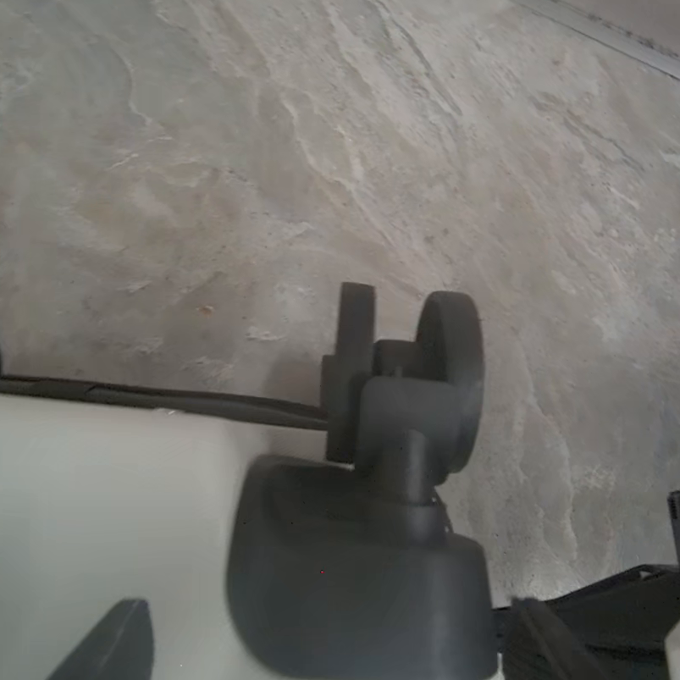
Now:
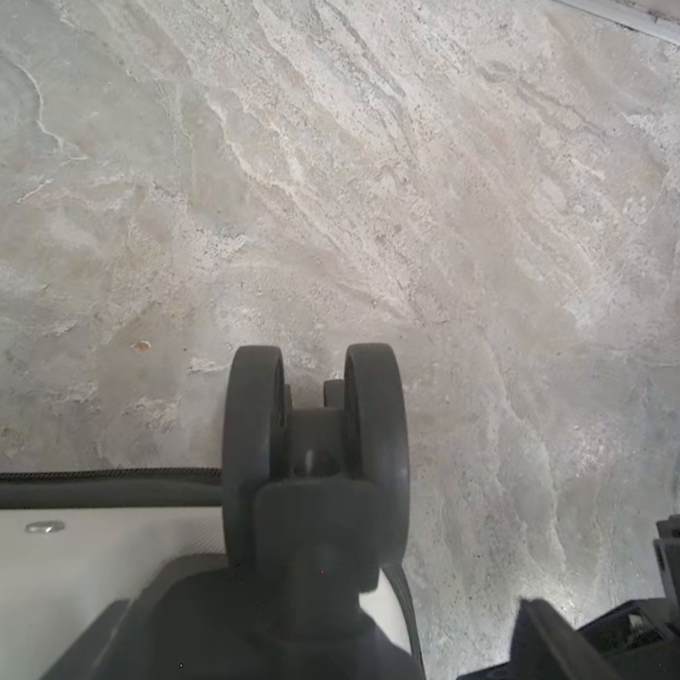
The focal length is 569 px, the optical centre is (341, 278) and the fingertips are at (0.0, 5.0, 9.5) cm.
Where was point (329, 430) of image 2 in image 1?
[412, 355]
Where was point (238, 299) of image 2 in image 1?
[295, 278]
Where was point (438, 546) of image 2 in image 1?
[461, 520]
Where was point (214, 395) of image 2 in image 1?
[267, 361]
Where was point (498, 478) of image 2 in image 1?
[520, 467]
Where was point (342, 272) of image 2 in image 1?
[392, 265]
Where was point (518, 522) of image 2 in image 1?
[536, 508]
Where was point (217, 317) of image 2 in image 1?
[275, 292]
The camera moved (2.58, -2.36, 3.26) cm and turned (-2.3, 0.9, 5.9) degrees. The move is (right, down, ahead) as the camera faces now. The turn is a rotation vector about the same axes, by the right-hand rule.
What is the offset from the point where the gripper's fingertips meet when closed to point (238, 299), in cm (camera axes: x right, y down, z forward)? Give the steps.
Same point in image 1: (295, 278)
Lens distortion: small
Corrected for the turn = (295, 278) rotated by (2.3, -0.9, -5.9) degrees = (285, 260)
Disparity in x = 285 - 238 = 47 px
Pixels from centre = 285 - 341 = -56 px
Depth = (focal length * move right - pixels from centre * move ahead) / disparity = (569 * 2.58 - (-56) * 3.26) / 47 = (1468.02 - (-182.56)) / 47 = 1650.58 / 47 = 35.1 cm
Right of the camera = (x - centre x) * depth / focal length = (238 - 341) * 35.1 / 569 = -6.4 cm
Down from the camera = (y - centre y) * depth / focal length = (299 - 278) * 35.1 / 569 = 1.3 cm
From the fingertips = (right, down, depth) - fingertips = (-6.4, 1.3, 35.1) - (0.0, 5.0, 9.5) = (-6.4, -3.7, 25.6) cm
Would the fingertips close on that exact spot? no
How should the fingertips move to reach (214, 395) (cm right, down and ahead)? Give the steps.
Same point in image 1: (267, 361)
Lens distortion: small
Corrected for the turn = (267, 361) rotated by (2.3, -0.9, -5.9) degrees = (266, 346)
Disparity in x = 266 - 214 = 52 px
Pixels from centre = 266 - 341 = -75 px
Depth = (focal length * move right - pixels from centre * move ahead) / disparity = (569 * 2.58 - (-75) * 3.26) / 52 = (1468.02 - (-244.5)) / 52 = 1712.52 / 52 = 32.9 cm
Right of the camera ≈ -7.3 cm
Down from the camera ≈ 6.3 cm
From the fingertips = (right, down, depth) - fingertips = (-7.3, 6.3, 32.9) - (0.0, 5.0, 9.5) = (-7.3, 1.3, 23.4) cm
Would the fingertips close on that exact spot? no
